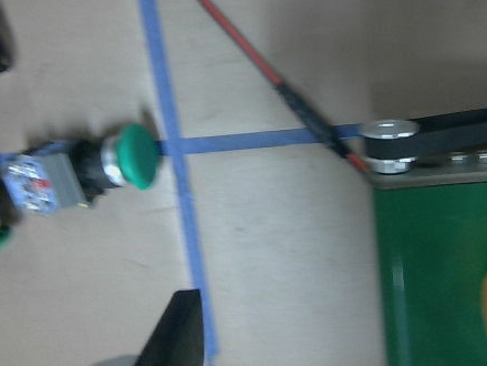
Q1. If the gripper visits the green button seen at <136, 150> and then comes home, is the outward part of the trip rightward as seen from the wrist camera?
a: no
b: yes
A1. a

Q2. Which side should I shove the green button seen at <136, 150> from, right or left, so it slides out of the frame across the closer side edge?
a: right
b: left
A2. a

